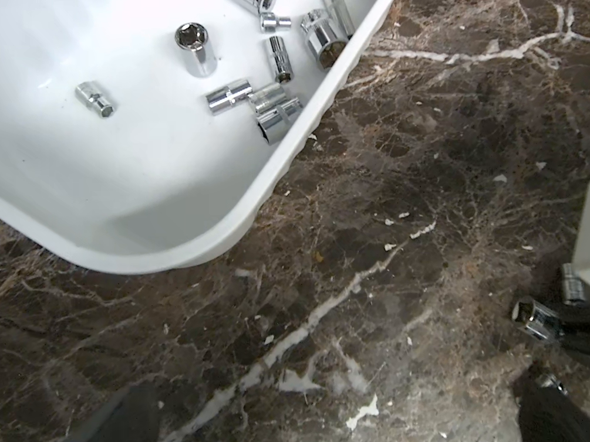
Question: Does the small socket at [90, 94] lie left or right of the jaws?
Answer: Looks like left.

Question: Is it an upward or downward move in the gripper's image to point at the small socket at [90, 94]?
Answer: Up, toward the small socket at [90, 94].

Question: What is the projected distance from the fingertips to the small socket at [90, 94] along the approach direction?
Answer: Around 6 inches to go.

